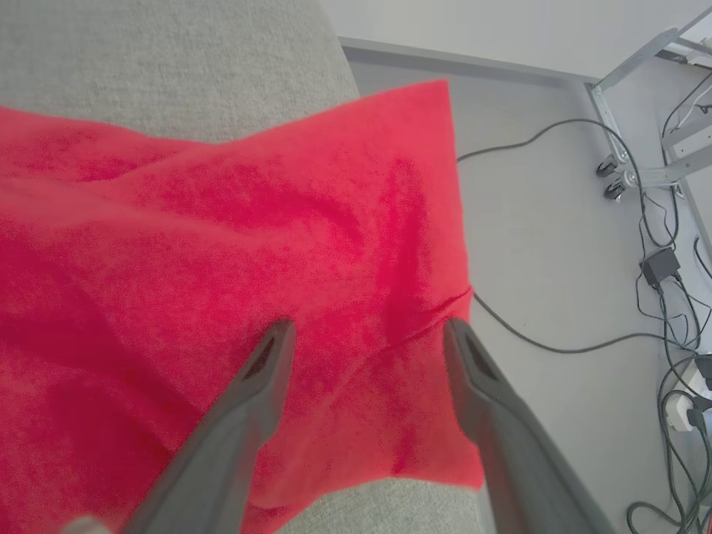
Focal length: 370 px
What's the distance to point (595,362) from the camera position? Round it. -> approx. 66 cm
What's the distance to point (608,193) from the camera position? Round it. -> approx. 79 cm
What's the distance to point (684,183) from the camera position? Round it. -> approx. 82 cm
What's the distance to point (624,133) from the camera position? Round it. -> approx. 86 cm
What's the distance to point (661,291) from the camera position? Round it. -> approx. 77 cm
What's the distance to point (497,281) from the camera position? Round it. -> approx. 64 cm
